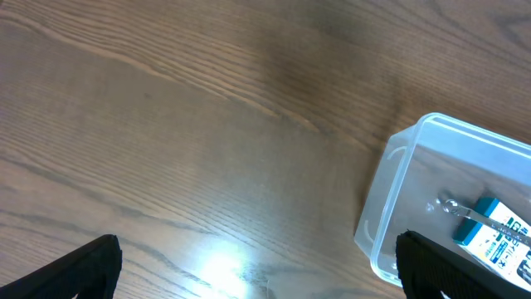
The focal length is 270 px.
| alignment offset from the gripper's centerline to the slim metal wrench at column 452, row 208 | right: 10.2 in, down: 6.5 in |
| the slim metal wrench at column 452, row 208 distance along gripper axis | 9.0 in |
